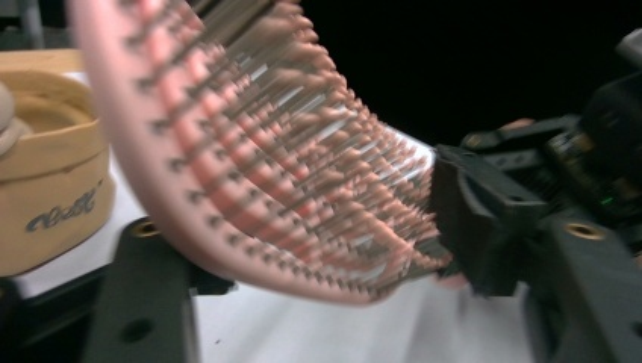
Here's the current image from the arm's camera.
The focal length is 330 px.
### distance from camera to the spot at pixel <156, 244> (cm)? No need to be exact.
It's about 7 cm away.

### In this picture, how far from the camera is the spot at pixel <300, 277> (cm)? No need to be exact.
That's 8 cm.

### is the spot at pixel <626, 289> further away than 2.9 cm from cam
Yes

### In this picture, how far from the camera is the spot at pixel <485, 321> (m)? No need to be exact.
Close to 0.25 m.

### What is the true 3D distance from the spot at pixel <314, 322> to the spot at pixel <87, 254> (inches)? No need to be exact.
Somewhere around 5 in.

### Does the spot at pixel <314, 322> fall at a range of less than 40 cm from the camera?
Yes

